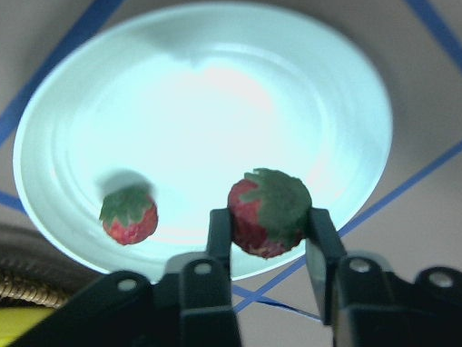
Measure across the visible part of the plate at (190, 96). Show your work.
Physical span ≈ 18.5 cm
Edges: (16, 186), (380, 80)
Span in the image = sqrt((380 - 16)^2 + (186 - 80)^2) = 379 px
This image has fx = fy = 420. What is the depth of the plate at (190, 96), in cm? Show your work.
Depth = focal length * physical span / span in the image = 420 * 18.5 / 379 = 20.5 cm
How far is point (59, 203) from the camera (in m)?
0.226
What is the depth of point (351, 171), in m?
0.259
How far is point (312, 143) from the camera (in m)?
0.250
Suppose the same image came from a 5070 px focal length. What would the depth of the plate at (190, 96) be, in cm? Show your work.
Depth = focal length * physical span / span in the image = 5070 * 18.5 / 379 = 247.5 cm
